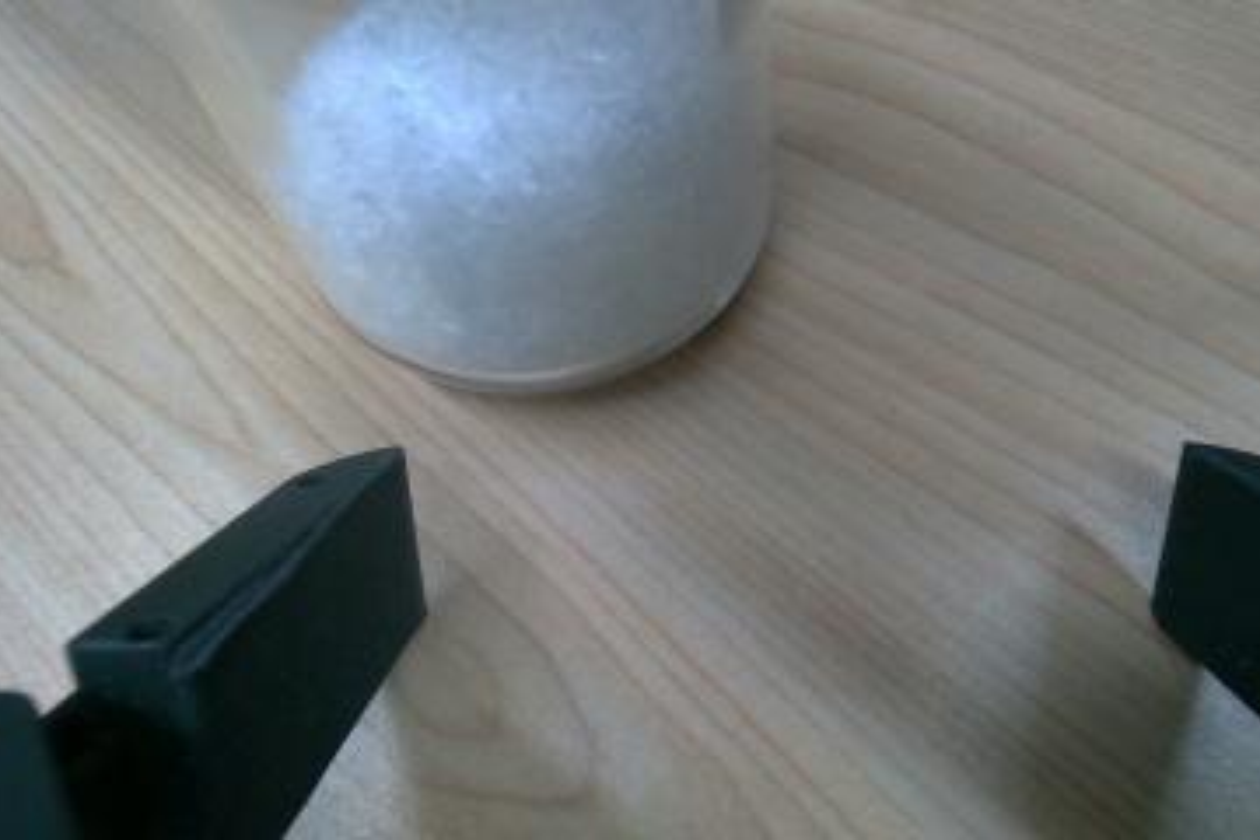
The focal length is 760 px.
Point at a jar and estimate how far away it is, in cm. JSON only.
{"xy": [533, 194], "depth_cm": 8.0}
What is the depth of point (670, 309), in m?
0.099
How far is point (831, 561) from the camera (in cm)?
10.0
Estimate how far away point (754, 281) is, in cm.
12.0
